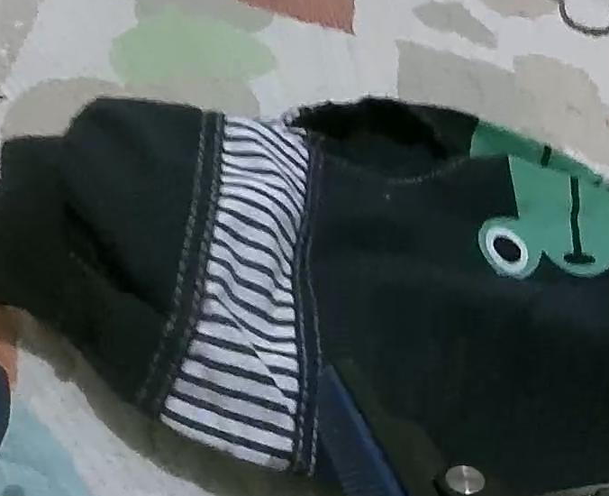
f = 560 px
Question: Can you tell me whether the spot at pixel <380, 205> or the spot at pixel <209, 155> is closer to the camera?
Answer: spot at pixel <209, 155>

Question: Can you tell me whether the spot at pixel <344, 277> or the spot at pixel <78, 45> is closer to the camera?
Answer: spot at pixel <344, 277>

Question: Can you tell me whether the spot at pixel <149, 390> or the spot at pixel <522, 472> is closer to the camera?
Answer: spot at pixel <149, 390>

Question: What's the camera depth reading for the spot at pixel <600, 76>, in centimeters? Number only.
Answer: 40.4

